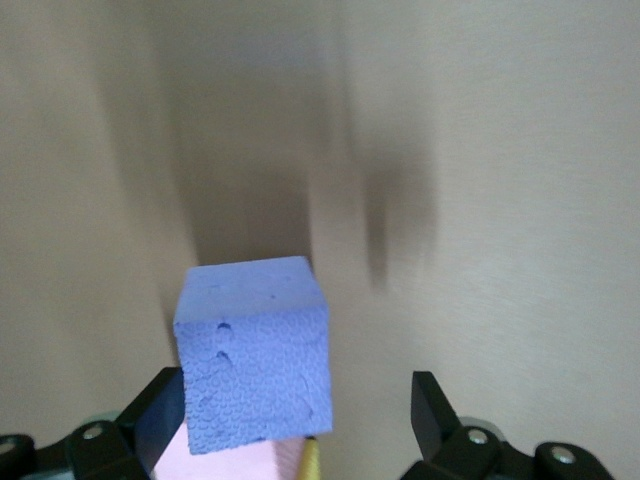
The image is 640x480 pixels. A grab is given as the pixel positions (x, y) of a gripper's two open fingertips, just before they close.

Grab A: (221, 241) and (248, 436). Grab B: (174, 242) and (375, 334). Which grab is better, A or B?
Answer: A

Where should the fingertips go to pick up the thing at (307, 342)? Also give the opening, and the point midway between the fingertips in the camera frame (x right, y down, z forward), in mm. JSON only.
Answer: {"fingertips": [[161, 301], [354, 401]], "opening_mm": 83, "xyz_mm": [-25, 41, 147]}

